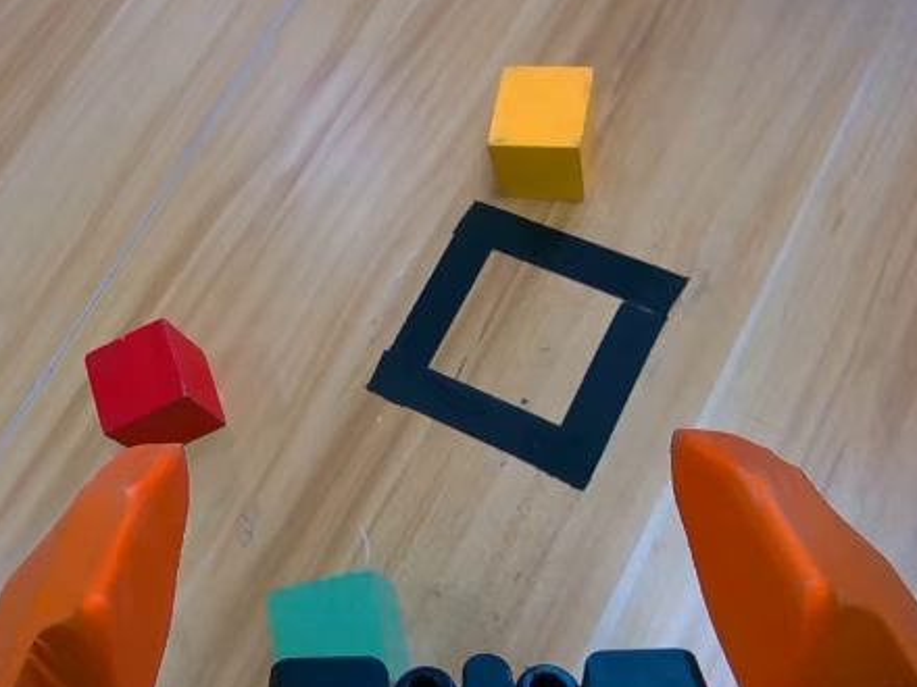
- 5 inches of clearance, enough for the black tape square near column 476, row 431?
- Yep.
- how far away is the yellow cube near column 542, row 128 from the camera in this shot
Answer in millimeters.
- 335 millimeters.
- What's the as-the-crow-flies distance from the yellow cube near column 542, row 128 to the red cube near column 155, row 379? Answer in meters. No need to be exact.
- 0.19 meters.
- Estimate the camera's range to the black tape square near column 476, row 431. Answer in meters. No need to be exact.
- 0.34 meters.
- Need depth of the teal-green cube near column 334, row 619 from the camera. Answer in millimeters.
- 290 millimeters.
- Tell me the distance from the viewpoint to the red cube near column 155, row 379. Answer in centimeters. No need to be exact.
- 34 centimeters.
